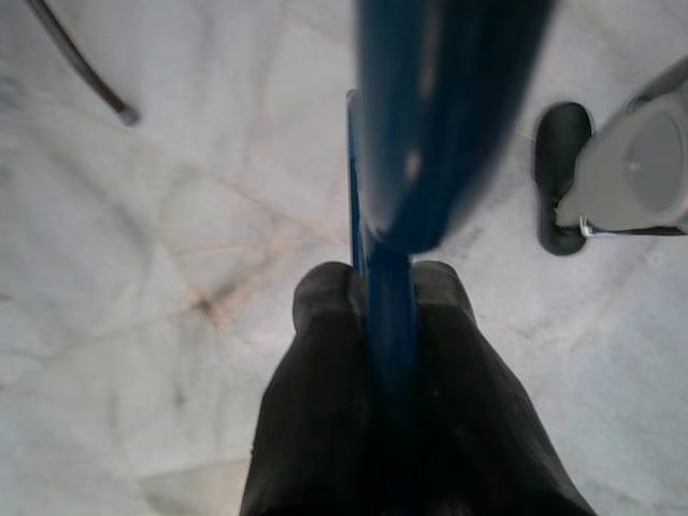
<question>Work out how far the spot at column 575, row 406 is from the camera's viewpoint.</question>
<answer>61.7cm</answer>
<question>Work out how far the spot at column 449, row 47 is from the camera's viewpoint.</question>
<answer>7.6cm</answer>
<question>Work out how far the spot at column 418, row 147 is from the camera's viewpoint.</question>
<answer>8.6cm</answer>
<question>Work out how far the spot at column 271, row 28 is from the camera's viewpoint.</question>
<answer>59.0cm</answer>
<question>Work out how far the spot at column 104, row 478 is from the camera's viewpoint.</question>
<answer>84.1cm</answer>
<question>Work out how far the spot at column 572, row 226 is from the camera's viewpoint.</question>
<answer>52.1cm</answer>
